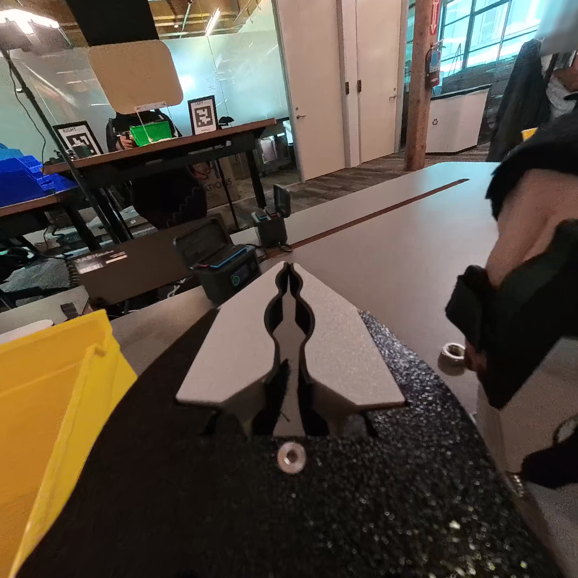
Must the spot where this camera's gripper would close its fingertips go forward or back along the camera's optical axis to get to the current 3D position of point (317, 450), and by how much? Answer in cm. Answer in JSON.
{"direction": "back", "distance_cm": 10.1}

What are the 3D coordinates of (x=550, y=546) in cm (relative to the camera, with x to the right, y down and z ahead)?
(11.6, 11.4, 10.8)

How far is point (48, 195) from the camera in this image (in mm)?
1235

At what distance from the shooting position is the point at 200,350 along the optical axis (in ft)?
0.257

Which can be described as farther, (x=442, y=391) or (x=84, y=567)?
(x=442, y=391)

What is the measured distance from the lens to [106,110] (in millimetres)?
2746

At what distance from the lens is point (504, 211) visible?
116 millimetres

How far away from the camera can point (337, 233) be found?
44.0 centimetres

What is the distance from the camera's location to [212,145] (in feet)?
4.717

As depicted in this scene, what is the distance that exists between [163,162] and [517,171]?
1.576m

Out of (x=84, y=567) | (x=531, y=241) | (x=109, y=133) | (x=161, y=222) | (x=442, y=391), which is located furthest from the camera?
(x=109, y=133)

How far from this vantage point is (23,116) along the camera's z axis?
247.3 centimetres

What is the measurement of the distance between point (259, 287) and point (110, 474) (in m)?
0.075

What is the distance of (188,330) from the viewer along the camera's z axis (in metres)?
0.086

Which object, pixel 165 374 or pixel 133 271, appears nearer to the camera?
pixel 165 374

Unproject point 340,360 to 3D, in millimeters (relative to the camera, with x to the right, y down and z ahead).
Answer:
(16, 22, 75)

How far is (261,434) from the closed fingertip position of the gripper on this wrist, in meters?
0.120

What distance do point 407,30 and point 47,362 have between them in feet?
19.603

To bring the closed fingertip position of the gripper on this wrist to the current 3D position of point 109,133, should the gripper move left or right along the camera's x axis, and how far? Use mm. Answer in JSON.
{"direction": "left", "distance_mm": 1414}

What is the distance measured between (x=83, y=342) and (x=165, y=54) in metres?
1.542

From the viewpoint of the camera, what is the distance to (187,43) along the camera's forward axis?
2782 millimetres

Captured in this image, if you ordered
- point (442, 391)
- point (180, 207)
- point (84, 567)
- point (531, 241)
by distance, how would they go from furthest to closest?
point (180, 207), point (531, 241), point (442, 391), point (84, 567)

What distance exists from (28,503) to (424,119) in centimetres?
409.1

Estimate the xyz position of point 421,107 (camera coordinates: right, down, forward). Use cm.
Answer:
(160.2, -219.9, 293.0)

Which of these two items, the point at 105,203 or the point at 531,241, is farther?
the point at 105,203

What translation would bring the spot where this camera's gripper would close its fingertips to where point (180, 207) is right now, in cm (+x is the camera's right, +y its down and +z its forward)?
(-65.9, -47.8, 131.6)

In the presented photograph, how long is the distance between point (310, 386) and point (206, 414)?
0.029 metres
